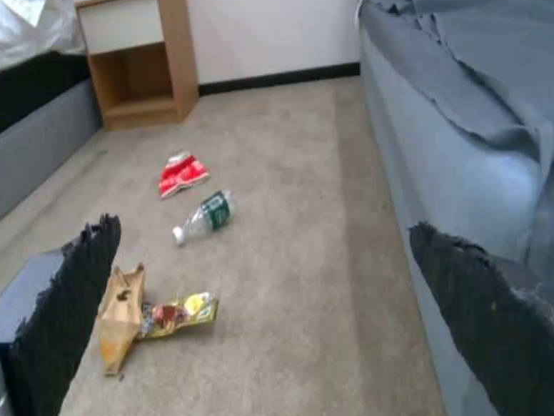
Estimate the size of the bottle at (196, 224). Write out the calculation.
Actual size ≈ 16.3 cm
Edge pixels: (175, 240), (230, 201)
Apparent size = √((230 - 175)² + (240 - 201)²) = 67 px
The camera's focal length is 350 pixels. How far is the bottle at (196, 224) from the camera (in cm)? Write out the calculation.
Depth = focal length × actual size / apparent size = 350 × 16.3 / 67 = 85.1 cm
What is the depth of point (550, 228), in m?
0.273
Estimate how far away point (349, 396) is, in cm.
53.8
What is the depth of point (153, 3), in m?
1.440
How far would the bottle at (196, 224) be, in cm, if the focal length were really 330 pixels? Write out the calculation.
Depth = focal length × actual size / apparent size = 330 × 16.3 / 67 = 80.3 cm
